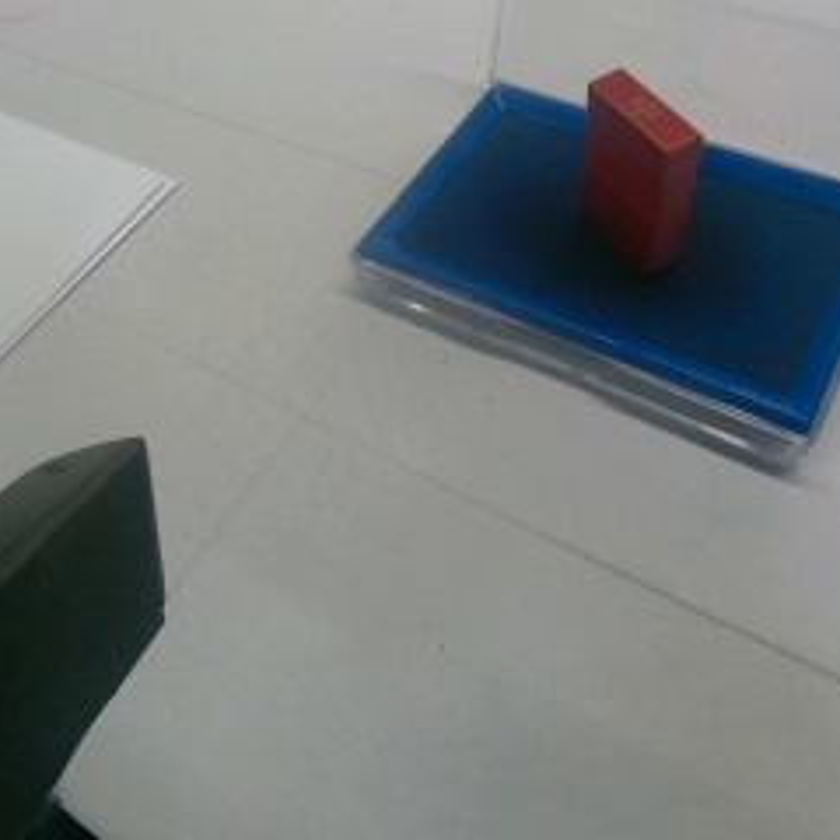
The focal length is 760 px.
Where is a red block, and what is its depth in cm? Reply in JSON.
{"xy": [645, 145], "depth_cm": 18.1}
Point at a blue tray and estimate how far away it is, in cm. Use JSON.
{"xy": [729, 327], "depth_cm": 19.8}
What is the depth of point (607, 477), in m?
0.20
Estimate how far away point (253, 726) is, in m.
0.17
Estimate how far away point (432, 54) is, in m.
0.29
